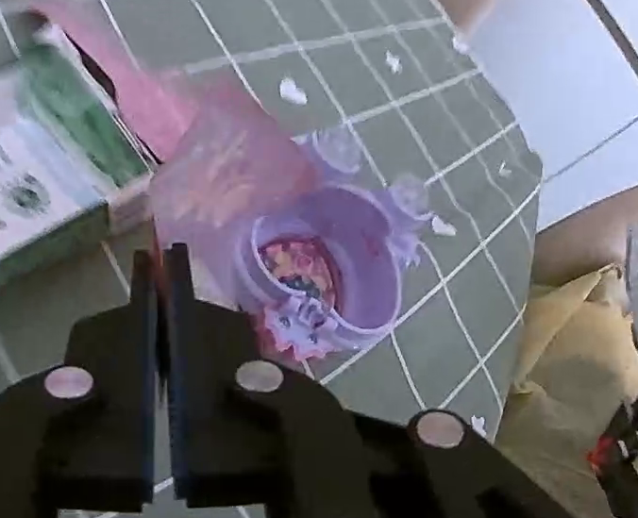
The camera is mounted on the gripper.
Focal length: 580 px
From the camera's point of view, is point <356, 209> or point <416, 39> farther away? Answer in a sentence. Answer: Between point <416, 39> and point <356, 209>, the one lying at greater depth is point <416, 39>.
Let me check the distance from point <91, 459> to point <545, 378>. Answer in a sentence. Answer: The 3D distance between point <91, 459> and point <545, 378> comes to 0.304 metres.
What's the camera depth reading for point <91, 459>? Answer in a sentence. Answer: The image puts point <91, 459> at a depth of 0.068 metres.
distance from camera to point <340, 502>? Answer in a sentence. Answer: Point <340, 502> appears at a camera distance of 0.064 metres.
distance camera point <635, 107>
Answer in a sentence. Answer: The distance from the camera to point <635, 107> is 0.922 metres.
Which lies at a shorter distance from the camera: point <545, 378> or point <236, 366>? Answer in a sentence. Answer: Of point <545, 378> and point <236, 366>, the one in front from the camera's view is point <236, 366>.
What's the as-the-crow-flies distance from point <356, 209> to point <416, 39>? Answer in a sentence. Answer: Going straight from point <356, 209> to point <416, 39> covers 0.210 metres.
